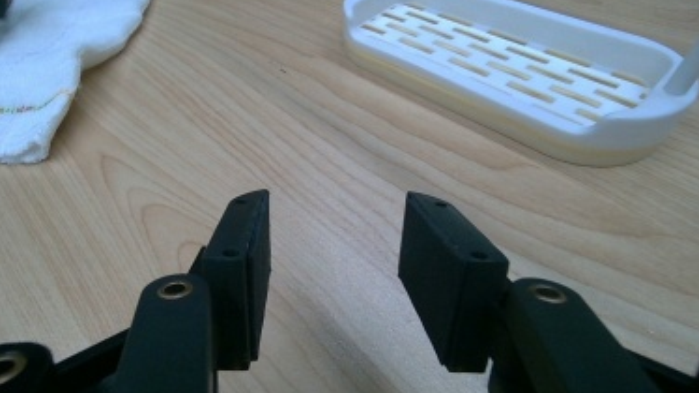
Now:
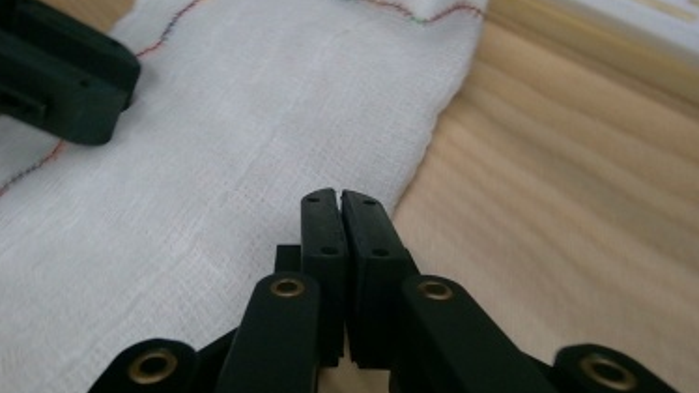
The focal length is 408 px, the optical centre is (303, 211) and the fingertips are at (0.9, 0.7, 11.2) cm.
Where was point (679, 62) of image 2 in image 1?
[477, 102]
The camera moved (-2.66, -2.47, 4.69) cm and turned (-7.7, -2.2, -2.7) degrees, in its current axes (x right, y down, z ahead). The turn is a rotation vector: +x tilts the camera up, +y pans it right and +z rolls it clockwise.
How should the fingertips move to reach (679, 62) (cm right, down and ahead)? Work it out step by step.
In image 1: (477, 102)
Lens distortion: small
Without the rotation = (477, 102) rotated by (7.7, 2.2, 2.7) degrees = (511, 48)
Shift in x = 511 - 679 = -168 px
Pixels from centre = 511 - 303 = 208 px
Depth = (focal length * move right - pixels from centre * move ahead) / shift = (408 * (-2.66) - 208 * 4.69) / (-168) = (-1085.28 - 975.52) / (-168) = -2060.8 / (-168) = 12.3 cm
Right of the camera = (x - centre x) * depth / focal length = (679 - 303) * 12.3 / 408 = 11.3 cm
Down from the camera = (y - centre y) * depth / focal length = (62 - 211) * 12.3 / 408 = -4.5 cm
Offset = (right, down, depth) - fingertips = (11.3, -4.5, 12.3) - (0.9, 0.7, 11.2) = (10.4, -5.2, 1.1) cm
Is that point where the fingertips would close? no
